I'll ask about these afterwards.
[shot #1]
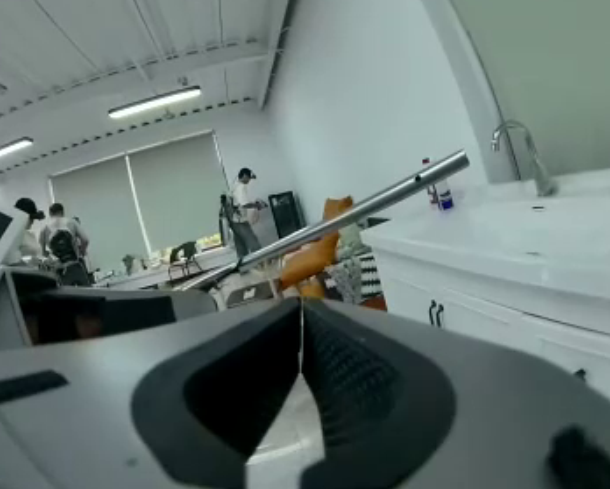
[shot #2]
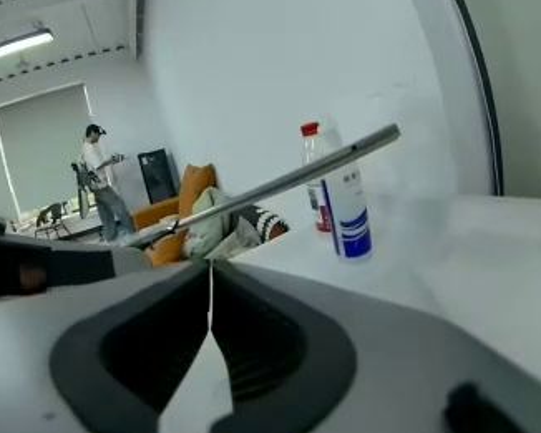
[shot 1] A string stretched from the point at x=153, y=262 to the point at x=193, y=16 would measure 4.0 m.
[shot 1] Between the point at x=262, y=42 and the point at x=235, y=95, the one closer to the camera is the point at x=262, y=42.
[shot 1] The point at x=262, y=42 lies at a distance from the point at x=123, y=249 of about 4.2 m.
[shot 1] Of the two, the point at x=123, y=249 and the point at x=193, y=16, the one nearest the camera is the point at x=193, y=16.
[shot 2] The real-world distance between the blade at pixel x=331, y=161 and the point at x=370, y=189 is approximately 0.5 m.
